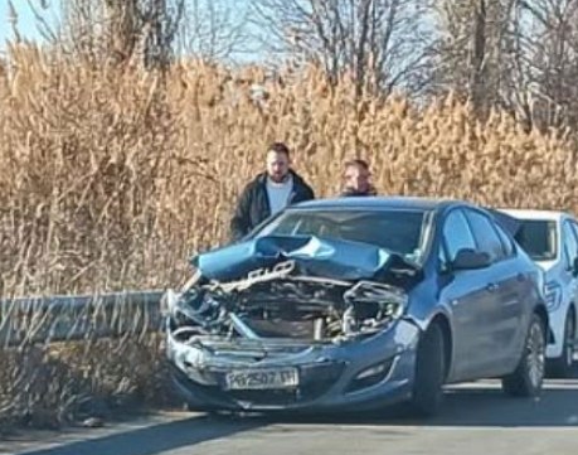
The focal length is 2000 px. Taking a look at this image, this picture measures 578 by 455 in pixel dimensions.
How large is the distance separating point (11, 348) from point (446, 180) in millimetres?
13625

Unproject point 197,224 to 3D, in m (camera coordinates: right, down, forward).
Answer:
(-0.87, -0.02, 19.02)

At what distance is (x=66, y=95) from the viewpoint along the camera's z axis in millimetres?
17884

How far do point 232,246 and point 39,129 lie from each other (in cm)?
371

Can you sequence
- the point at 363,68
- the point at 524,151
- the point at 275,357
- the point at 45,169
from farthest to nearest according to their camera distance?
the point at 363,68
the point at 524,151
the point at 45,169
the point at 275,357

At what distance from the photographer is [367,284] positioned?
45.4ft

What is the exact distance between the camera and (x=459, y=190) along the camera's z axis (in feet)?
88.1

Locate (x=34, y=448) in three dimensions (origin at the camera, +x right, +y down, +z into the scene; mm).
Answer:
(-1611, 1395, 12636)

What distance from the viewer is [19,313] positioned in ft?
45.6

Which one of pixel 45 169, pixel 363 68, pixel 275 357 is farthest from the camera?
pixel 363 68

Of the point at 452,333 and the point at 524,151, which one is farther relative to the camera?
the point at 524,151

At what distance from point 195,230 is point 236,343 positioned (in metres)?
5.12

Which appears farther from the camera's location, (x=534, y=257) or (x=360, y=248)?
(x=534, y=257)

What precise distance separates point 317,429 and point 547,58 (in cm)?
3267

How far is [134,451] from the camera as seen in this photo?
41.0 feet

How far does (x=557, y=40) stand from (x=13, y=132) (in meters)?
29.4

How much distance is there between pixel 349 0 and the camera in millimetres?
45307

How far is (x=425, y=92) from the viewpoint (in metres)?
43.6

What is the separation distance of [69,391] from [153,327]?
1.42 metres

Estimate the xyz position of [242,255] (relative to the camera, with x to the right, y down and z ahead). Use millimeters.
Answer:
(-331, 197, 14209)

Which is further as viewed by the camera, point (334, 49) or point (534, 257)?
point (334, 49)

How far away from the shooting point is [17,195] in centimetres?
1711

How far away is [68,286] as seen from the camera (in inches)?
636
